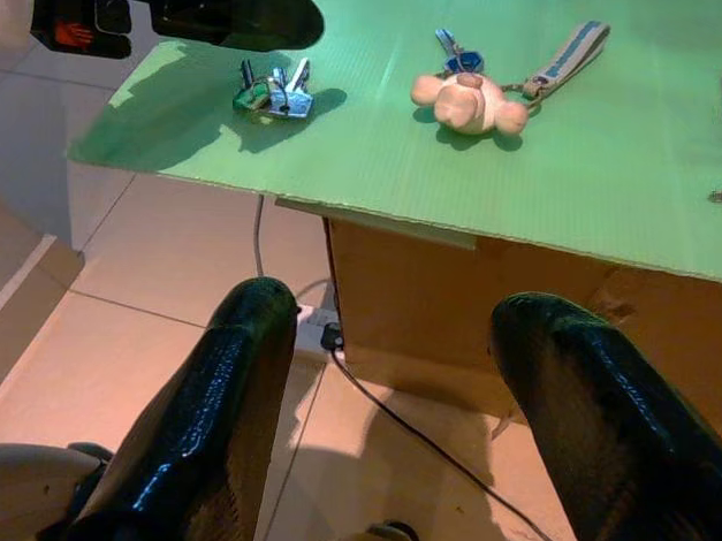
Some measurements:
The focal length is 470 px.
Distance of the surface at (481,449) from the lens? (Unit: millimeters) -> 715 mm
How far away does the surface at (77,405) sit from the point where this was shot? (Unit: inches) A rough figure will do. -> 30 in
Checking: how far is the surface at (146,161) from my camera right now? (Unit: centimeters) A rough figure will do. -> 22 cm
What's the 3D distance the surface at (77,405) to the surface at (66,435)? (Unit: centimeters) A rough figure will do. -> 5 cm
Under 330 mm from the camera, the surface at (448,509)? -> No
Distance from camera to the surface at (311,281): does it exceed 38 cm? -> Yes
